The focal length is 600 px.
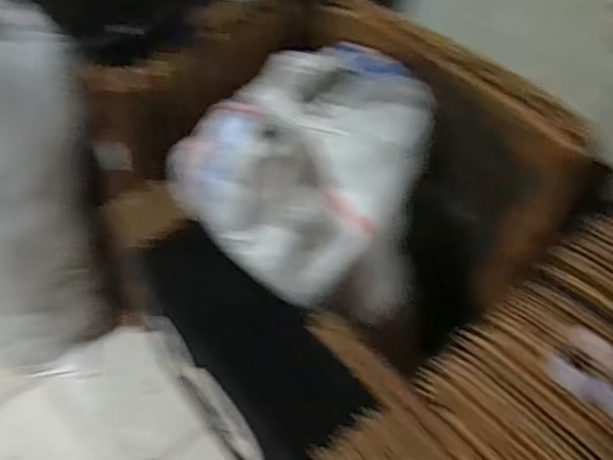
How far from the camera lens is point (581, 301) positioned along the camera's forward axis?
989 millimetres

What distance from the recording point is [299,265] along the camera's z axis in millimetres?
1009

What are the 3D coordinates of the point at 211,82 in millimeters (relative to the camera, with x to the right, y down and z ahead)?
(-205, -318, 1291)

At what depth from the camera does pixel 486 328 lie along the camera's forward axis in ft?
3.217

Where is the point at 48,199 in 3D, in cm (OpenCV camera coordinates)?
(-62.1, -7.2, 144.0)

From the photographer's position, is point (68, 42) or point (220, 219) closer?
point (220, 219)

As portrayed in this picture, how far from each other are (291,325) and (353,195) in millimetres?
261

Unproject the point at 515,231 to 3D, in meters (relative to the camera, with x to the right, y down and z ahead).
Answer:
(0.383, 0.002, 1.098)

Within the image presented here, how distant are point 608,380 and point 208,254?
731mm

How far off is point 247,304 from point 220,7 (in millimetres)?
618

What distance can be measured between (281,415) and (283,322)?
0.561ft

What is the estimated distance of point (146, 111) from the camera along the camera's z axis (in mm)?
1261

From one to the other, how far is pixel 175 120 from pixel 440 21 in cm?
73.3

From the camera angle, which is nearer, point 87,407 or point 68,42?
point 68,42

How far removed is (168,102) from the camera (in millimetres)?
1252

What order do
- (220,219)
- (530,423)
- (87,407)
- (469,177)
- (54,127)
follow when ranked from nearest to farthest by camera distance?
(530,423) → (220,219) → (469,177) → (54,127) → (87,407)

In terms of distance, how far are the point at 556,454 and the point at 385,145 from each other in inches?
21.34

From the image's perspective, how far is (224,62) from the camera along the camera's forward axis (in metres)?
1.296

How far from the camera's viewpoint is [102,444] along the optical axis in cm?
152.0

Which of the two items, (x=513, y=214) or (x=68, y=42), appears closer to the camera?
(x=513, y=214)

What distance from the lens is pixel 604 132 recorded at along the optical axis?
50.00 inches

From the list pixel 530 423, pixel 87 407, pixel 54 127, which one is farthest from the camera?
pixel 87 407

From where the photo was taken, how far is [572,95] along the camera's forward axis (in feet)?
4.299
